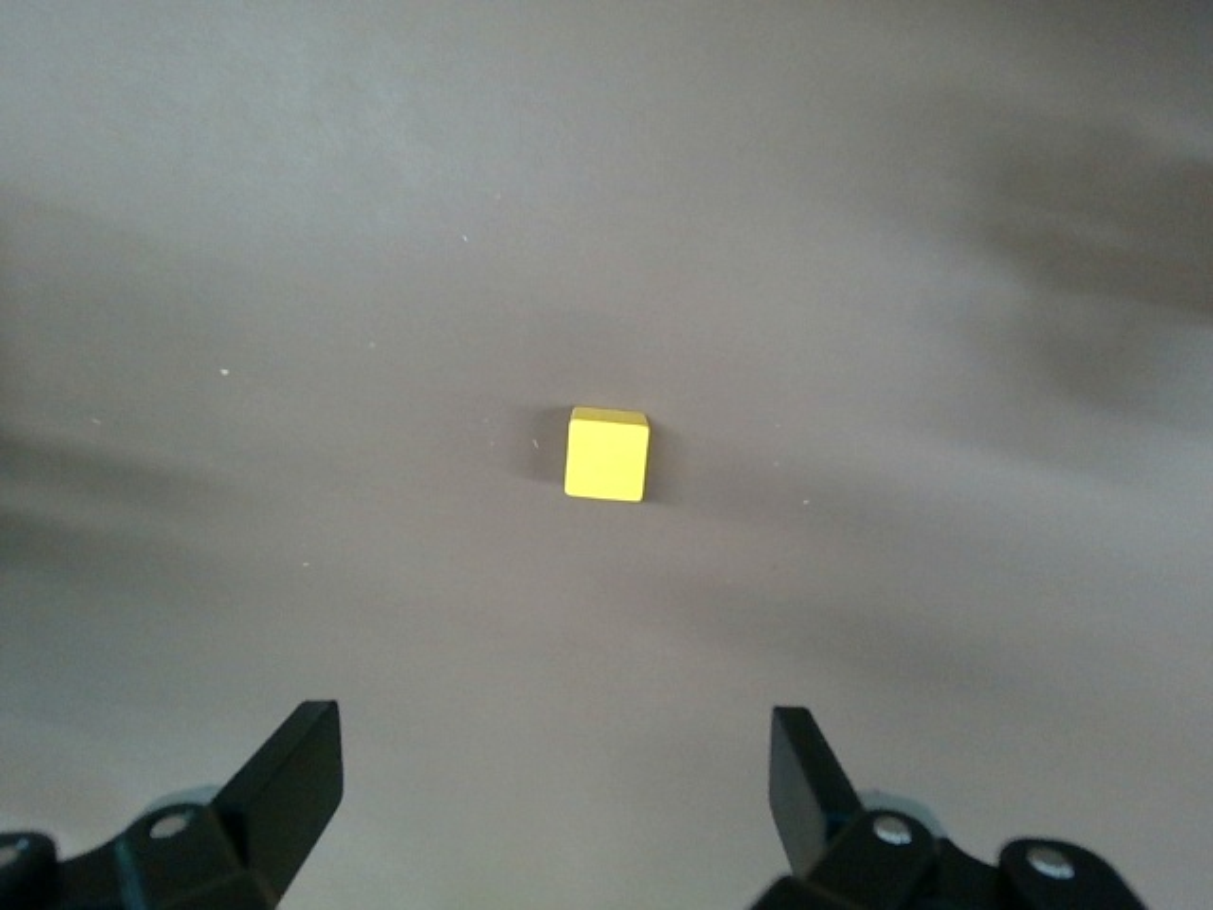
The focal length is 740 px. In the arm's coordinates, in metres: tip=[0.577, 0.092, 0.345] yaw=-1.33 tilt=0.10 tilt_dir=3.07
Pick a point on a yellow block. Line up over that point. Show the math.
Yellow block: at (609, 440)
Where the gripper would land: (602, 454)
Error right in the image ≈ 0.003 m
Error up in the image ≈ 0.009 m
Image right, in the arm's axes = (cos(yaw), sin(yaw)) = (cos(-1.33), sin(-1.33)) = (0.238, -0.971)
Image up, in the arm's axes = (-sin(yaw), cos(yaw)) = (0.971, 0.238)
Move = error right × image right + error up × image up = 0.003 × (0.238, -0.971) + 0.009 × (0.971, 0.238) = (0.009, -0.001) m
New position = tip + move = (0.577, 0.092) + (0.009, -0.001) = (0.586, 0.091) m
Length of the move = √(0.009² + (-0.001)²) = 0.009 m
Lined up before moving (within 0.02 m)? 0.009 < 0.02, so yes
